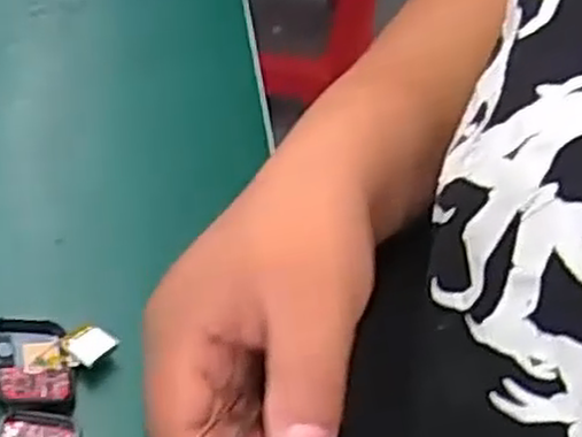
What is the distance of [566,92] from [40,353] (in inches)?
9.31

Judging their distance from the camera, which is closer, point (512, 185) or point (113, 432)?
point (512, 185)

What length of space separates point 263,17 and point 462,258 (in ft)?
4.451

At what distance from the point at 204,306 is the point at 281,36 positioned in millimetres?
1419

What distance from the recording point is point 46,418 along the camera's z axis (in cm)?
34.6

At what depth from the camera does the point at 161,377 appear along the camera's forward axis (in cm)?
28.8

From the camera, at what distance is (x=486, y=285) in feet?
0.993

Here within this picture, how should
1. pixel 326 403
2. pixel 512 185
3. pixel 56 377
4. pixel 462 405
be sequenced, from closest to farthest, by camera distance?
pixel 326 403 → pixel 512 185 → pixel 462 405 → pixel 56 377

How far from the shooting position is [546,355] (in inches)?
11.05

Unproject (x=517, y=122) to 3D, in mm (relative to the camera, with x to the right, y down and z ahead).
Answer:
(70, -30, 293)

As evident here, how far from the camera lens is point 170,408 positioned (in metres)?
0.287

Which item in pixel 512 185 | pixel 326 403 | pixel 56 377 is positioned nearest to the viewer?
pixel 326 403

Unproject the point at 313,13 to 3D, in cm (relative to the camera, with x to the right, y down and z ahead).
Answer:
(3.5, -38.9, 167.0)

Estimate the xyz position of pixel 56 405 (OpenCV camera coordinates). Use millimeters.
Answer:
(-101, 81, 350)

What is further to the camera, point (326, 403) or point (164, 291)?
point (164, 291)

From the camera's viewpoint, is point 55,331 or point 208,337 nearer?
point 208,337

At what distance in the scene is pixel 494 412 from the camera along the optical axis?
0.302 meters

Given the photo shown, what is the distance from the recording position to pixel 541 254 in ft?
0.918

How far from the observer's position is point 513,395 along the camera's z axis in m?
0.294

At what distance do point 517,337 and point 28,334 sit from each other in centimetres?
20.6

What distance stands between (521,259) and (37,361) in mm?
208

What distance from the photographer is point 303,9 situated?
165.6 centimetres
